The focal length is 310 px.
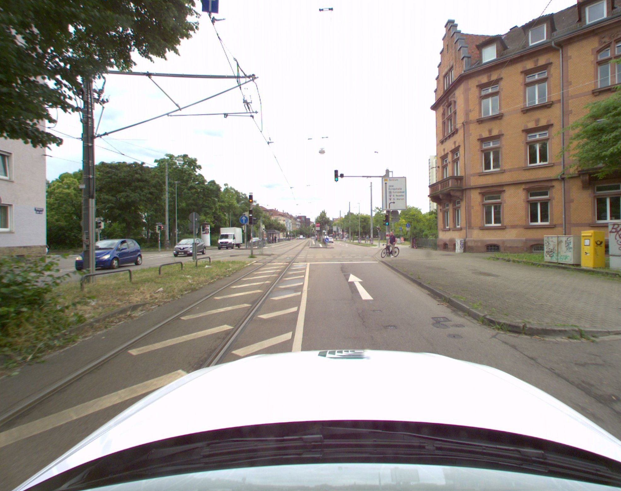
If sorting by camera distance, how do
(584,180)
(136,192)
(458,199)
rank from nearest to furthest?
(584,180), (458,199), (136,192)

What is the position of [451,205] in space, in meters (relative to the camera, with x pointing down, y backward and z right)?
(-3.14, -23.39, 11.33)

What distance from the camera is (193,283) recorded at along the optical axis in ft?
31.2

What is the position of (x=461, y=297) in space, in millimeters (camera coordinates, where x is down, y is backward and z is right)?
(1112, -6461, 3325)

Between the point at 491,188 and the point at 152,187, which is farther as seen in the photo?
the point at 152,187

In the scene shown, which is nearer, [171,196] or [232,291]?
[232,291]

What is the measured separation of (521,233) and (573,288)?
1376cm

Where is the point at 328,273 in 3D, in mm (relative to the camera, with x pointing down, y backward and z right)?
(1076, -11962, 767)

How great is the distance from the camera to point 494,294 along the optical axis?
6.54 meters

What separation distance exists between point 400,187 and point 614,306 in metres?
17.1

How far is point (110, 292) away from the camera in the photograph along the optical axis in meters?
8.04

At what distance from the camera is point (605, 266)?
9302 millimetres

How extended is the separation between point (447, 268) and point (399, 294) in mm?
5208

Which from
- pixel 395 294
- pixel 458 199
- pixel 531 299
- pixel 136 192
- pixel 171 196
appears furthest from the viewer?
pixel 171 196

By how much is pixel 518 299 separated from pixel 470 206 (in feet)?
54.4

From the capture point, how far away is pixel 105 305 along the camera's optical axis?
651cm

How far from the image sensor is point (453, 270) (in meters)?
10.8

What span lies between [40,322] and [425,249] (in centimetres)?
2582

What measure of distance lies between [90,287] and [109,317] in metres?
3.28

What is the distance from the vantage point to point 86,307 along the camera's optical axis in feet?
20.5

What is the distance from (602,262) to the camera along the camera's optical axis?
399 inches

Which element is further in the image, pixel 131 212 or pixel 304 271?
pixel 131 212

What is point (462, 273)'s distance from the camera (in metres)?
9.94
